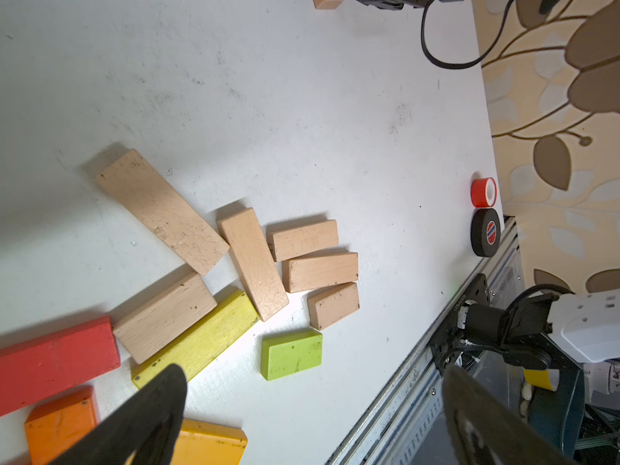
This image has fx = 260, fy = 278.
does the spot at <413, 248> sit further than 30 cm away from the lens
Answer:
Yes.
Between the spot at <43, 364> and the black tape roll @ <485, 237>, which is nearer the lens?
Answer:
The spot at <43, 364>.
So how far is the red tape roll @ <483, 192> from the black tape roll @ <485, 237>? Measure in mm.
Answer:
78 mm.
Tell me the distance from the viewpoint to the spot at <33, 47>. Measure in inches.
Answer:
6.0 in.
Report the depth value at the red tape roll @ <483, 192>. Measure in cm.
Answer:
45.6 cm.
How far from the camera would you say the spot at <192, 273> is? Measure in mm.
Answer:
198 mm.
